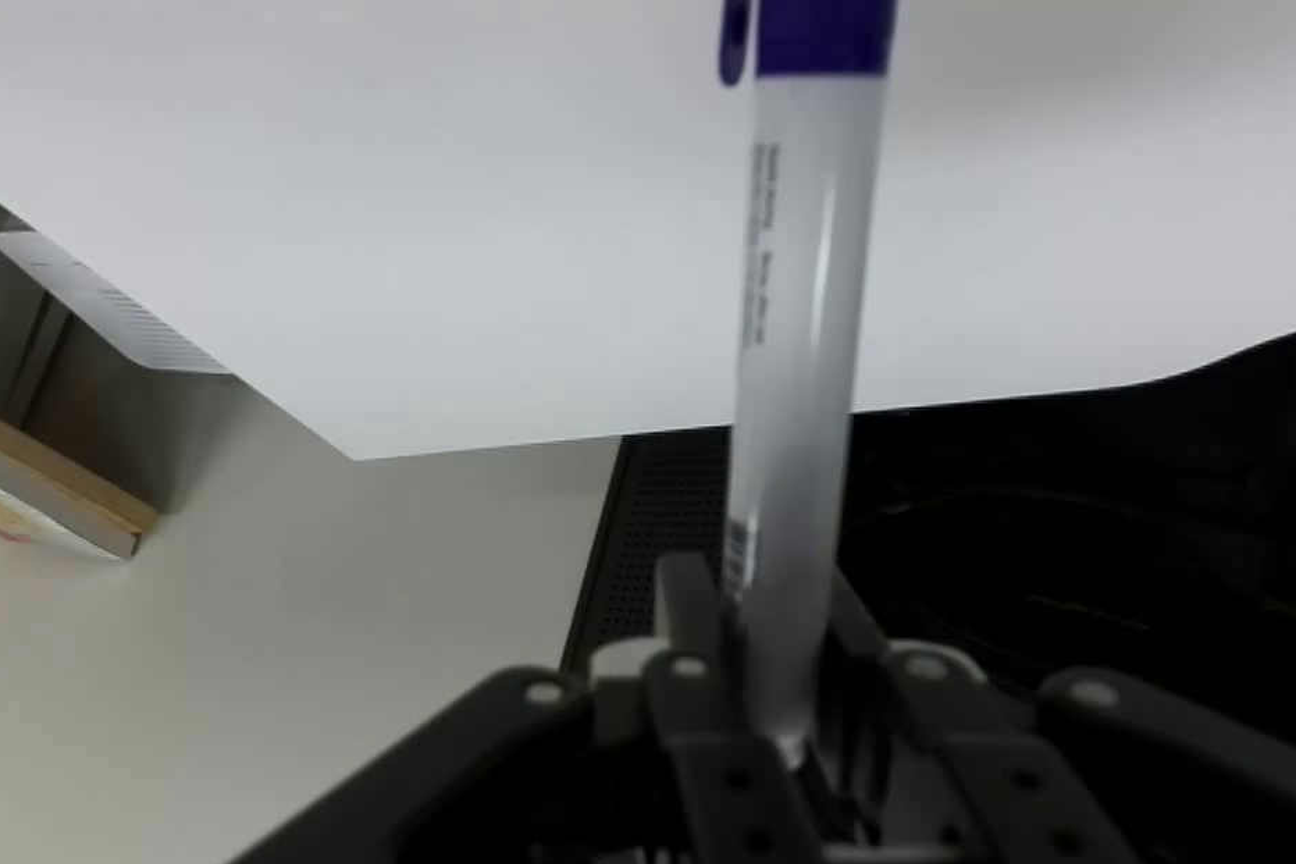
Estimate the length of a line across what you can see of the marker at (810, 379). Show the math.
Actual size ≈ 1.4 cm
Endpoints: (738, 372), (852, 384)
Apparent size = √((852 - 738)² + (384 - 372)²) = 115 px
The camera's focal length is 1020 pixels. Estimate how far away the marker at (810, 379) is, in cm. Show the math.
Depth = focal length · actual size / apparent size = 1020 · 1.4 / 115 = 12.4 cm
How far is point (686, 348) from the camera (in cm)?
46.9
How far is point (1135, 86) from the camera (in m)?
0.29
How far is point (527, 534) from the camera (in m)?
0.99
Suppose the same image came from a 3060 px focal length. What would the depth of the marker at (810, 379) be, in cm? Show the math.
Depth = focal length · actual size / apparent size = 3060 · 1.4 / 115 = 37.3 cm
